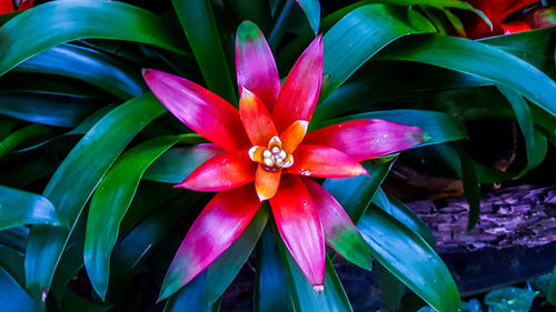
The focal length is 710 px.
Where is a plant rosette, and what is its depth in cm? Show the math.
Pixel: (270, 157)
Opposite edges: (170, 294), (317, 37)
Span in pixels = √((317 - 170)² + (294 - 37)²) = 296 px
True span ≈ 20.3 cm
Distance = focal length · true span / span in pixels = 710 · 20.3 / 296 = 48.7 cm
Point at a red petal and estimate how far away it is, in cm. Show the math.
Pixel: (367, 138)
Opposite edges: (305, 139), (424, 138)
Span in pixels = √((424 - 305)² + (139 - 138)²) = 119 px
True span ≈ 8.3 cm
Distance = focal length · true span / span in pixels = 710 · 8.3 / 119 = 49.5 cm
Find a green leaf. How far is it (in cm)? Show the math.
Pixel: (83, 182)
Opposite edges: (28, 287), (148, 93)
Span in pixels = √((148 - 28)² + (287 - 93)²) = 228 px
True span ≈ 15.9 cm
Distance = focal length · true span / span in pixels = 710 · 15.9 / 228 = 49.5 cm
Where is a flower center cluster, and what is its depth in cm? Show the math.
Pixel: (271, 156)
Opposite edges: (249, 150), (293, 160)
Span in pixels = √((293 - 249)² + (160 - 150)²) = 45 px
True span ≈ 3.0 cm
Distance = focal length · true span / span in pixels = 710 · 3.0 / 45 = 47.3 cm
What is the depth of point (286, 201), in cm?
48.3
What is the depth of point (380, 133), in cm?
49.2
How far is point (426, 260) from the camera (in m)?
0.538
